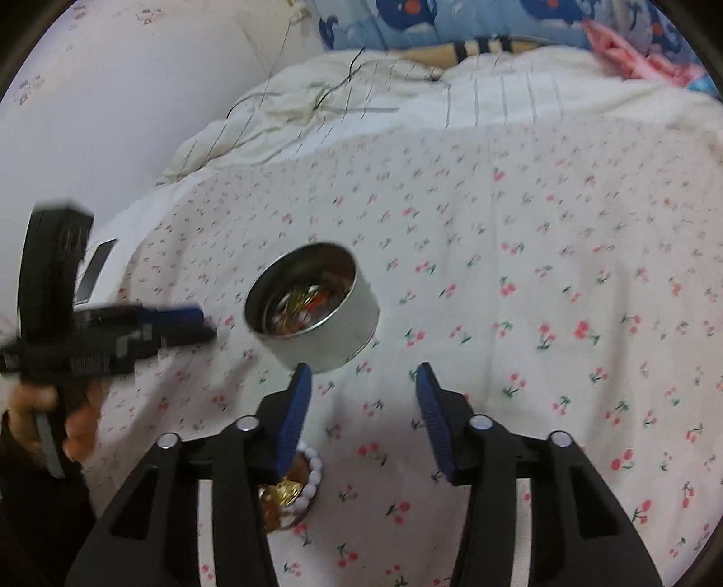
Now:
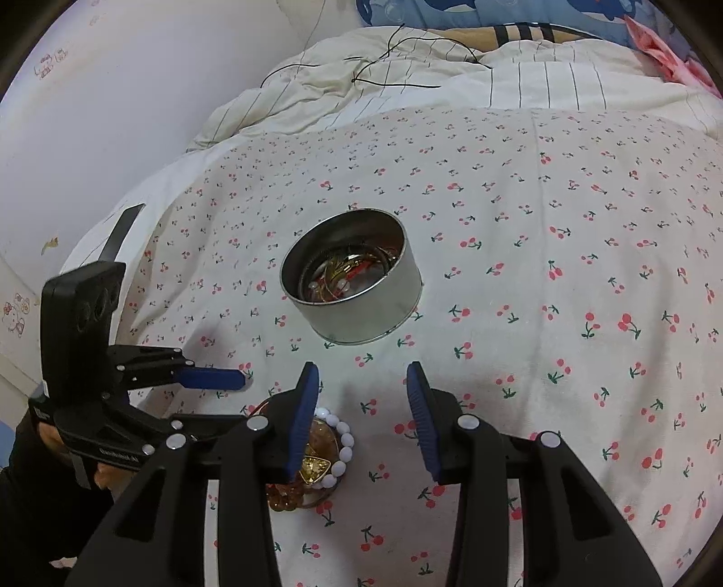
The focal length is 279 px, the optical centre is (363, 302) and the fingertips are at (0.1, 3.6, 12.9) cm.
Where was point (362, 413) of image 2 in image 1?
[328, 439]
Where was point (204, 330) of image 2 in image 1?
[178, 365]
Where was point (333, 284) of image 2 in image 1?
[295, 316]
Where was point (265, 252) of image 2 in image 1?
[232, 287]
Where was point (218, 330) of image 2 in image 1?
[191, 365]
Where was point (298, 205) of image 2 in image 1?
[261, 239]
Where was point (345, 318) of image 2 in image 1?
[307, 349]
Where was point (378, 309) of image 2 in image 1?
[337, 338]
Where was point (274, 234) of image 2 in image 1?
[239, 269]
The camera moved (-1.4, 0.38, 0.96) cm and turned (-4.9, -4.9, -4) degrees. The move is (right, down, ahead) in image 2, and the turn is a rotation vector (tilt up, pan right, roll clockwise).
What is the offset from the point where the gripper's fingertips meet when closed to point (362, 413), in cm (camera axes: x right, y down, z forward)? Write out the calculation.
Same point in image 1: (328, 439)
Lens distortion: too large to triangulate
Estimated depth ≈ 16.7 cm
Right of the camera ≈ -0.1 cm
Down from the camera ≈ 7.1 cm
Offset = (right, down, depth) - fingertips = (-0.1, 7.1, 16.7) - (0.1, 3.6, 12.9) = (-0.2, 3.5, 3.8) cm
Would closing now pinch that exact spot? no
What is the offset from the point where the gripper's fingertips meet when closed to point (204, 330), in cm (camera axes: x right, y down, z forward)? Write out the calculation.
Same point in image 1: (178, 365)
Lens distortion: too large to triangulate
Estimated depth ≈ 28.6 cm
Right of the camera ≈ -18.6 cm
Down from the camera ≈ 3.2 cm
Offset = (right, down, depth) - fingertips = (-18.6, 3.2, 28.6) - (0.1, 3.6, 12.9) = (-18.7, -0.4, 15.7) cm
Would closing now pinch that exact spot? no
